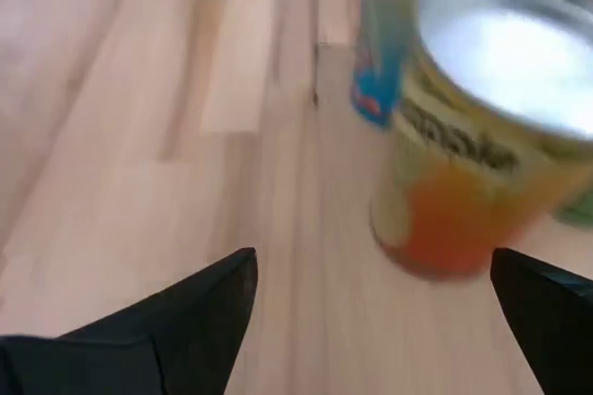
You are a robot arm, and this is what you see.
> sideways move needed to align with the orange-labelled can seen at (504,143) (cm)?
3.0 to the right
